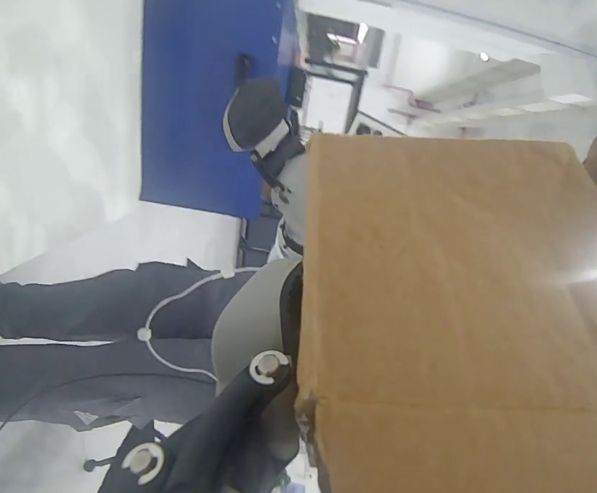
<question>I want the one farther from the camera, the spot at pixel (x=144, y=33) or the spot at pixel (x=429, y=16).
A: the spot at pixel (x=144, y=33)
B: the spot at pixel (x=429, y=16)</question>
<answer>B: the spot at pixel (x=429, y=16)</answer>
<question>Looking at this photo, is the spot at pixel (x=559, y=5) or the spot at pixel (x=292, y=210) farther from where the picture was taken?
A: the spot at pixel (x=559, y=5)
B: the spot at pixel (x=292, y=210)</question>
<answer>A: the spot at pixel (x=559, y=5)</answer>
<question>Find out if the spot at pixel (x=370, y=197) is farther than 0.07m from the camera
A: No
B: Yes</question>
<answer>B: Yes</answer>
<question>How far from the camera would you say the spot at pixel (x=426, y=52) is?
A: 6.48m
B: 10.17m</question>
<answer>A: 6.48m</answer>
<question>Between the spot at pixel (x=429, y=16) and the spot at pixel (x=426, y=52), how far is it?
A: 3.07m
B: 1.52m</question>
<answer>B: 1.52m</answer>
<question>Please report the distance between the lens and the spot at pixel (x=567, y=116).
A: 5.40m
B: 3.15m</question>
<answer>A: 5.40m</answer>
<question>distance from the spot at pixel (x=292, y=210) to the spot at pixel (x=370, y=197)?
A: 0.06m
B: 0.23m
C: 0.12m</question>
<answer>B: 0.23m</answer>
